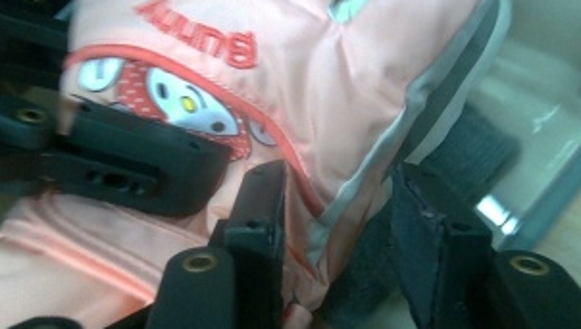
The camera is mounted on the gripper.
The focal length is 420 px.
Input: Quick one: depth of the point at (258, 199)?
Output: ~84 mm.
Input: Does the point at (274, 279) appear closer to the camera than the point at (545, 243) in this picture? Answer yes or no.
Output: Yes.
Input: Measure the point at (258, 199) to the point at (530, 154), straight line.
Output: ~146 mm.
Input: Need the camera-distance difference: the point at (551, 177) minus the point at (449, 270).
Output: ~99 mm.
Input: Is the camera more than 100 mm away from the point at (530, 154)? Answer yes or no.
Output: Yes.
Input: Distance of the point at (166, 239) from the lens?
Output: ~112 mm.
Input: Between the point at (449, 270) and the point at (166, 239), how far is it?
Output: ~72 mm.
